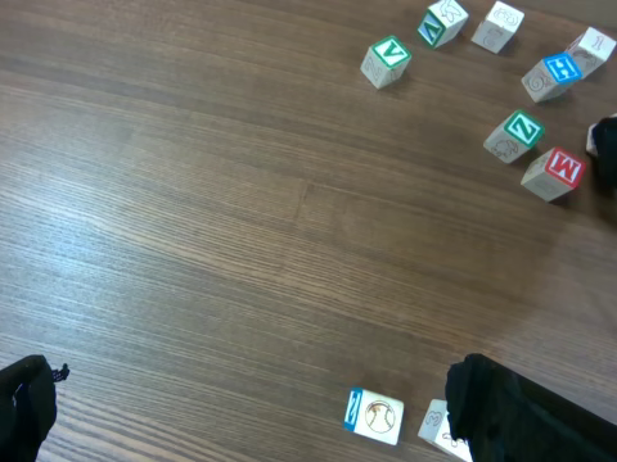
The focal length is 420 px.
(1) In standard image pixel coordinates, would the check x(the small wooden cube @ column 387, row 59) < x(the pale wooden cube @ column 555, row 172) pass?
Solution: yes
(2) If a tool sits on the left side of the small wooden cube @ column 387, row 59 in the camera's view and pushes it sideways, will the small wooden cube @ column 387, row 59 move away from the gripper?
Solution: yes
